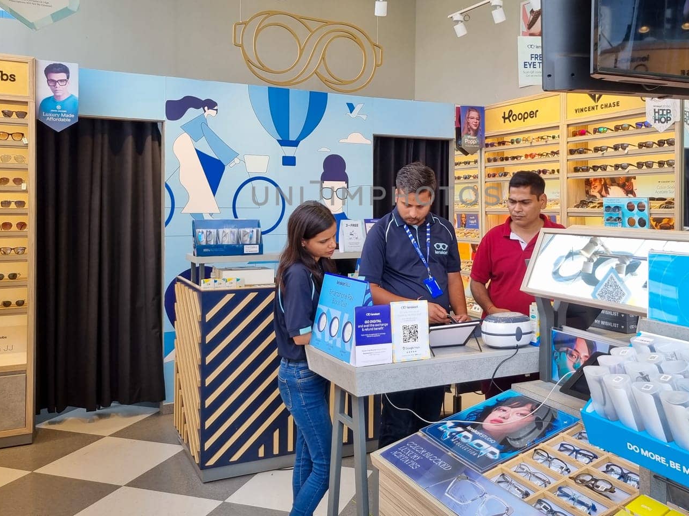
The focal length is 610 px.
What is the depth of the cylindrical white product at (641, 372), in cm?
107.1
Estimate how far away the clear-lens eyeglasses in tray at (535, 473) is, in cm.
151.8
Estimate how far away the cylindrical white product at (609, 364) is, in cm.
114.1
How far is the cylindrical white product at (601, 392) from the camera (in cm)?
109.7
